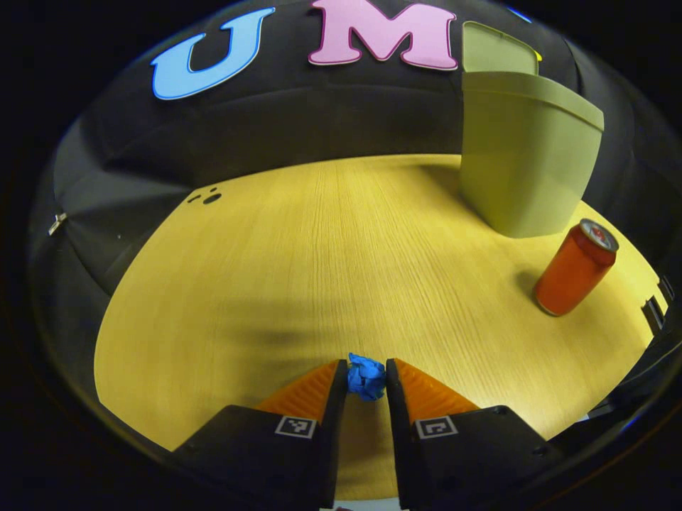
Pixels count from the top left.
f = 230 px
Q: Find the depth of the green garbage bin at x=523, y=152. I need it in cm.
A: 18.5 cm
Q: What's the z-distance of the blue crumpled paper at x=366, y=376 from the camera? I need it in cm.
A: 11.4 cm
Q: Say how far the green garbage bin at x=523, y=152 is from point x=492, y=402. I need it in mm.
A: 312 mm
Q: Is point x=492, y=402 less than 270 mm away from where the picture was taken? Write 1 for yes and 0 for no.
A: 1
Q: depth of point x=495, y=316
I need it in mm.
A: 182 mm
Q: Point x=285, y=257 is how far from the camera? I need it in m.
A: 0.287 m
